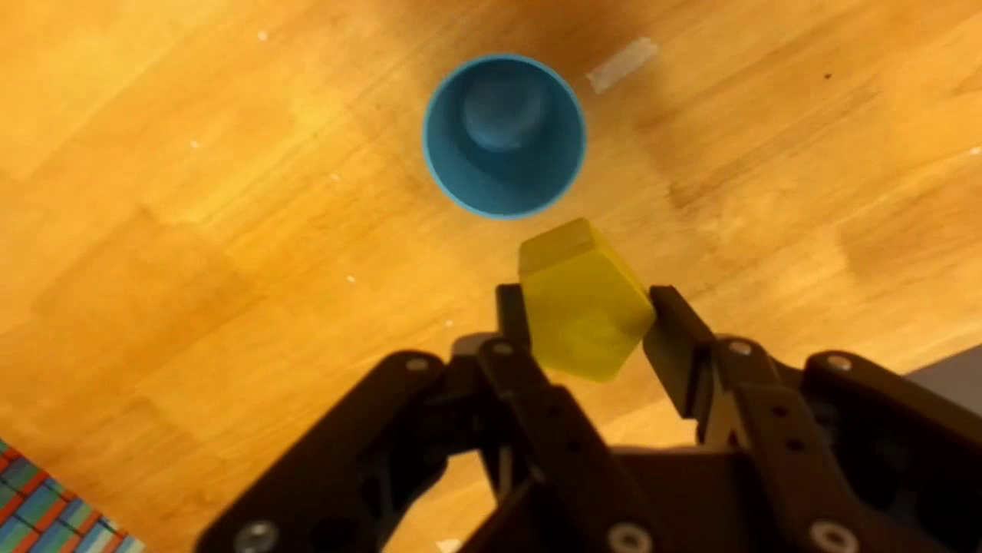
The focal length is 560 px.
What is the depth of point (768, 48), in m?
0.340
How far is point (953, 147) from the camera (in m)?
0.364
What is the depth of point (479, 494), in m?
0.534
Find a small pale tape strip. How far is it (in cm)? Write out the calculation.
Location: (621, 65)
Opposite edges: (590, 85), (654, 42)
Span in pixels = sqrt((654 - 590)^2 + (85 - 42)^2) = 77 px
Physical span ≈ 4.5 cm
Depth = focal length * physical span / span in pixels = 560 * 4.5 / 77 = 32.7 cm
